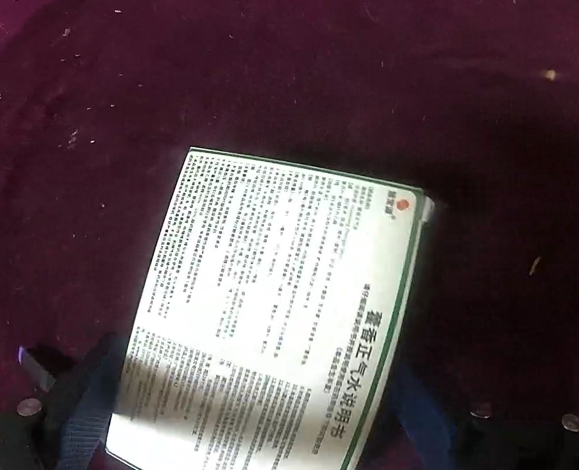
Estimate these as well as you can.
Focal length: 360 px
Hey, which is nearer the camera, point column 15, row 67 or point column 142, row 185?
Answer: point column 142, row 185
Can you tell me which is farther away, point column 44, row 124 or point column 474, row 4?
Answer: point column 44, row 124
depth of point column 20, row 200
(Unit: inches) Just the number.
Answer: 6.9
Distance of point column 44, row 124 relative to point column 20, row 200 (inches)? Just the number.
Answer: 2.0
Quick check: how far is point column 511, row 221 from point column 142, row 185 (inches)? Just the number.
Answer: 6.3
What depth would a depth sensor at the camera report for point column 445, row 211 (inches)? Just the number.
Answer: 5.0
